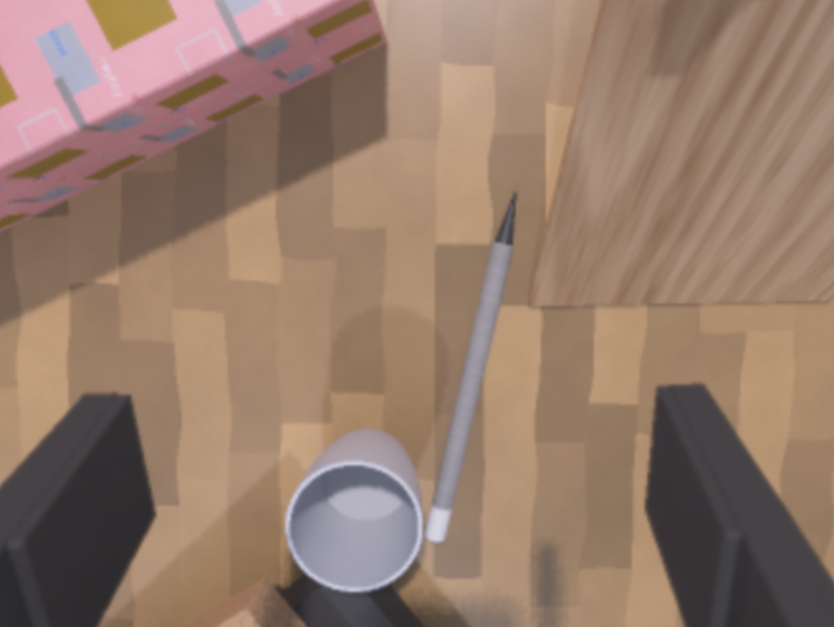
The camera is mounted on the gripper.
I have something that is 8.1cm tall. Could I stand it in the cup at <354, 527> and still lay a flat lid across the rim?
No.
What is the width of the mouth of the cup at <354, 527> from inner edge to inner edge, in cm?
4.6
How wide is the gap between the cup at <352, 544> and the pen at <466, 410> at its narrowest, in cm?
1.0
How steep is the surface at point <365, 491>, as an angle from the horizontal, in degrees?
0
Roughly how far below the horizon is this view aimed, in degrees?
80
